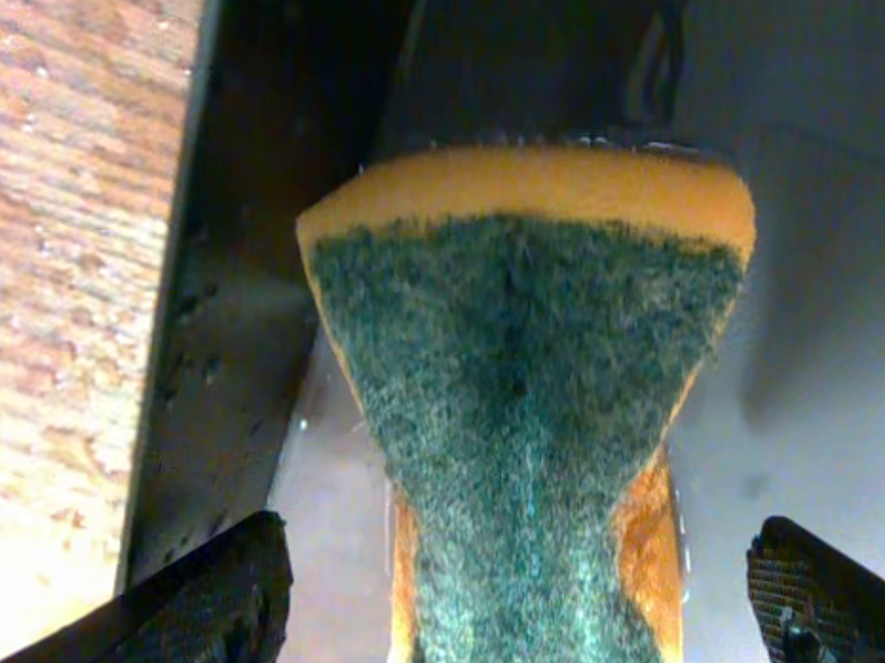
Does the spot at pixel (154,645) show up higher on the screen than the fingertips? No.
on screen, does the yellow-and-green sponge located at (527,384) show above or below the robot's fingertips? Above.
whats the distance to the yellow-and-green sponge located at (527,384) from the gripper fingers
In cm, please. Roughly 3.7 centimetres.
